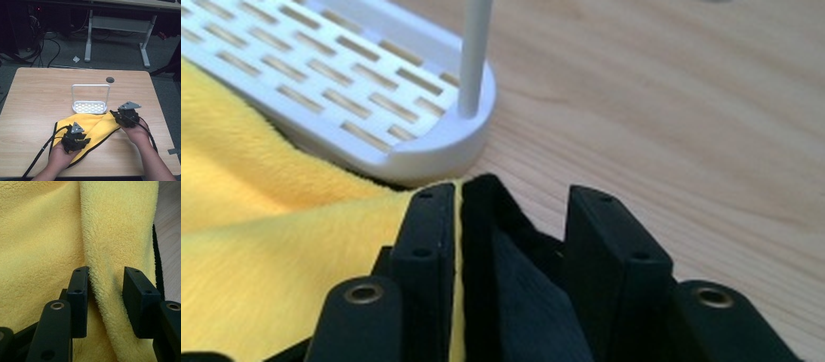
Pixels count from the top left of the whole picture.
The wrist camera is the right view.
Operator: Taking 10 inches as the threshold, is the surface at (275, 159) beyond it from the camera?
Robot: No.
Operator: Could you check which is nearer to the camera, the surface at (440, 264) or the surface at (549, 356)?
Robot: surface at (440, 264)
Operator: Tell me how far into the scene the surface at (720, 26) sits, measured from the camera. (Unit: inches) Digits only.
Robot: 10.5
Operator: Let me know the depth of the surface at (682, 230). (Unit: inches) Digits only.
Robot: 7.3
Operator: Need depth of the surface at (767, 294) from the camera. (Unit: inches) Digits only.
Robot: 6.9
